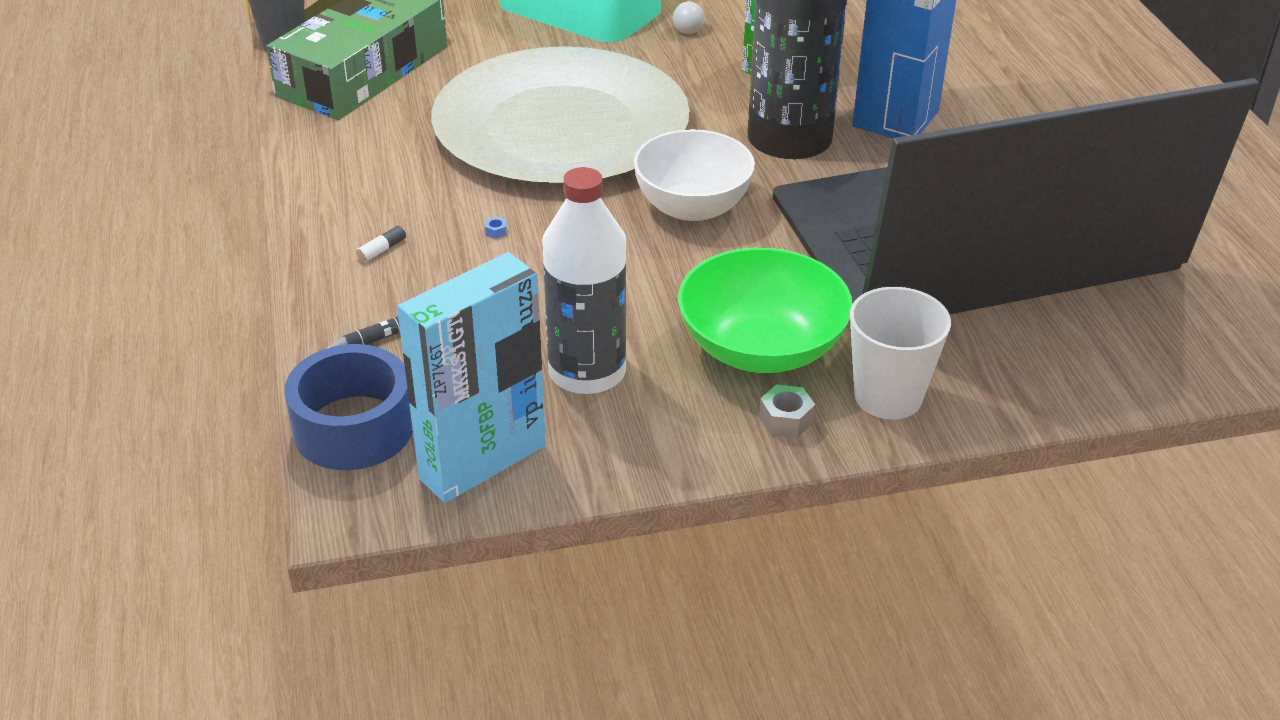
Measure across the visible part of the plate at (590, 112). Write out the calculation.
Physical span ≈ 26.5 cm
Opposite edges: (431, 120), (688, 108)
Span in pixels = sqrt((688 - 431)^2 + (120 - 108)^2) = 257 px
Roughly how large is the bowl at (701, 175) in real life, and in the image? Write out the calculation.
Physical span ≈ 11.2 cm
Opposite edges: (636, 175), (752, 175)
Span in pixels = 752 - 636 = 116 px
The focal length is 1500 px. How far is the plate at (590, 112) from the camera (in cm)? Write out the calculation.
Depth = focal length * physical span / span in pixels = 1500 * 26.5 / 257 = 154.7 cm
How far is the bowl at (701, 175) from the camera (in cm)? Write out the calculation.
Depth = focal length * physical span / span in pixels = 1500 * 11.2 / 116 = 144.8 cm
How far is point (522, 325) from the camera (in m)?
1.11
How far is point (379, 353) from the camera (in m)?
1.21
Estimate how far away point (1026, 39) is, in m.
1.71
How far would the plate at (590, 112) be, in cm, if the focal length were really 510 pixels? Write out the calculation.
Depth = focal length * physical span / span in pixels = 510 * 26.5 / 257 = 52.6 cm
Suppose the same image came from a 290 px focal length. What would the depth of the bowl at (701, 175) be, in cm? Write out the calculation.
Depth = focal length * physical span / span in pixels = 290 * 11.2 / 116 = 28.0 cm
